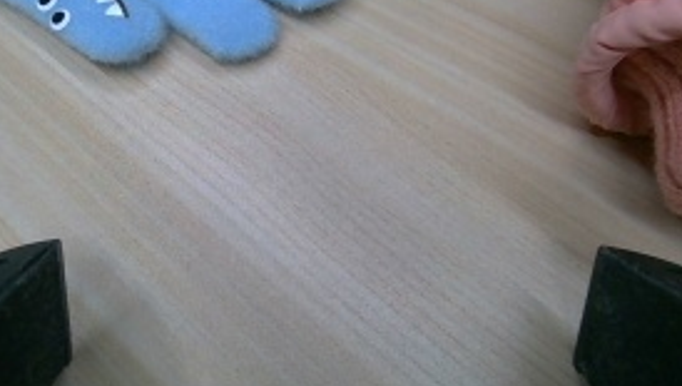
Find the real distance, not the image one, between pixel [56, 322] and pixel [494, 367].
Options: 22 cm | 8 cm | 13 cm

8 cm

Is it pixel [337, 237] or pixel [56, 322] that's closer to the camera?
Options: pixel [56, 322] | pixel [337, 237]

pixel [56, 322]

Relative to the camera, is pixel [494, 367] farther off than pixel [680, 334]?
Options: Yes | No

Yes

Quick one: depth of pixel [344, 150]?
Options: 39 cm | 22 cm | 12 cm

12 cm

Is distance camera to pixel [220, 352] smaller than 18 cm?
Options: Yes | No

Yes

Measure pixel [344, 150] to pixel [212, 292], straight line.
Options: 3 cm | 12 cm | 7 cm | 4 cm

4 cm

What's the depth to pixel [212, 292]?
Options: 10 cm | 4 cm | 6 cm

10 cm

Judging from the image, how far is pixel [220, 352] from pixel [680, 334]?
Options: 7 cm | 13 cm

7 cm

